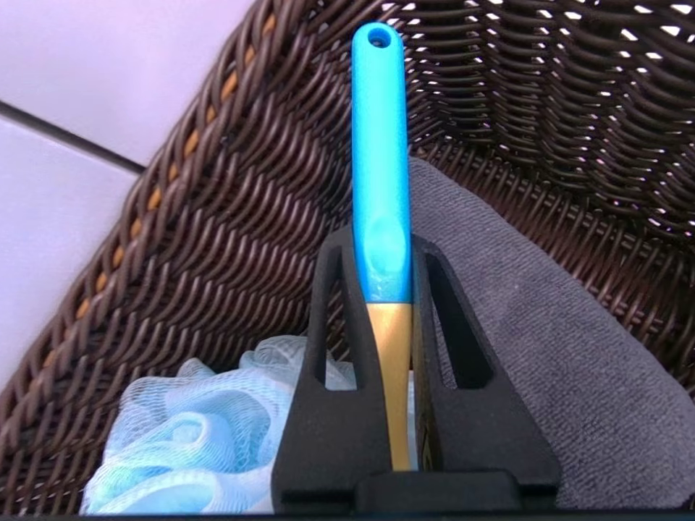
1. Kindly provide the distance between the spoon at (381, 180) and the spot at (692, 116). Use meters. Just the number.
0.088
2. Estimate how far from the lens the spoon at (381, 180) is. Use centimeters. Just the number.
10.9
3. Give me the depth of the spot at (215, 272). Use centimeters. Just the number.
16.8
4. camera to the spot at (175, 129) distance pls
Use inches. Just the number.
5.5
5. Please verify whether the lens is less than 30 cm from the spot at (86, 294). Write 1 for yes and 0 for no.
1
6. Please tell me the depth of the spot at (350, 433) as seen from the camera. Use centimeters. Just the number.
7.3
